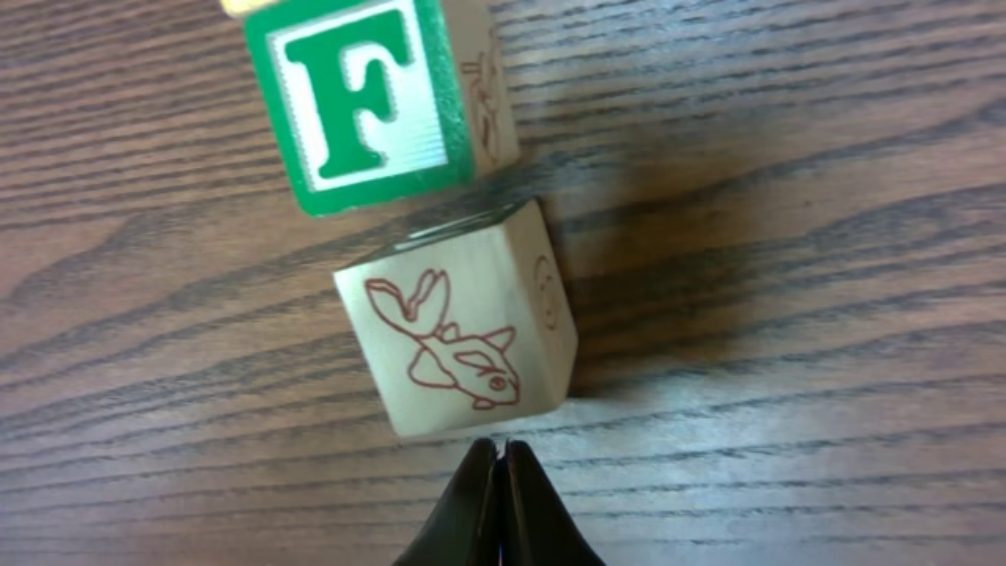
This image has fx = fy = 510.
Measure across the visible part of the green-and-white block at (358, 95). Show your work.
Actual span ≈ 3.7 cm
Edges: (270, 115), (499, 64)
Span in the image = √((499 - 270)² + (115 - 64)²) = 235 px
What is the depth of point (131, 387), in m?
0.142
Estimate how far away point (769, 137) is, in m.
0.088
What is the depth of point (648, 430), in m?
0.108
